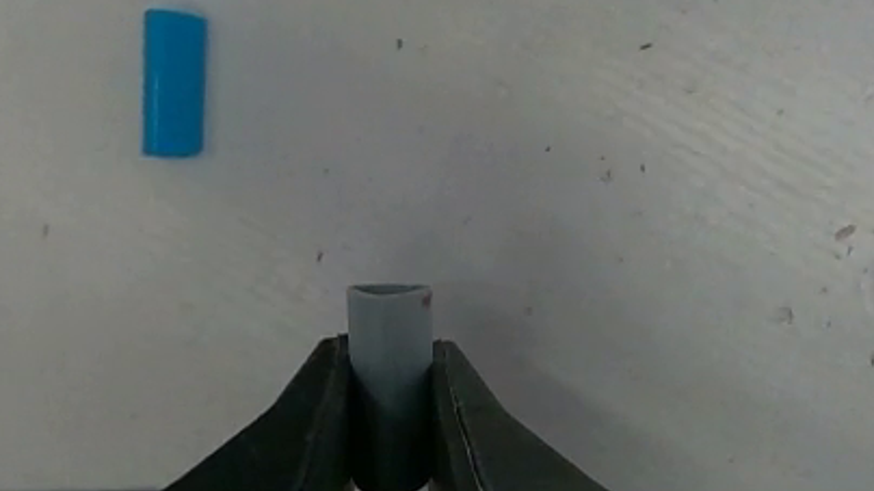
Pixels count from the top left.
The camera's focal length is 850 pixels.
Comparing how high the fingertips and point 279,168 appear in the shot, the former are lower.
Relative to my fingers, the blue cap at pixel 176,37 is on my left.
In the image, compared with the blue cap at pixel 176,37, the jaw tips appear lower.
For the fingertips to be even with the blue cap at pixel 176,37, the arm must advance 2.4 in.
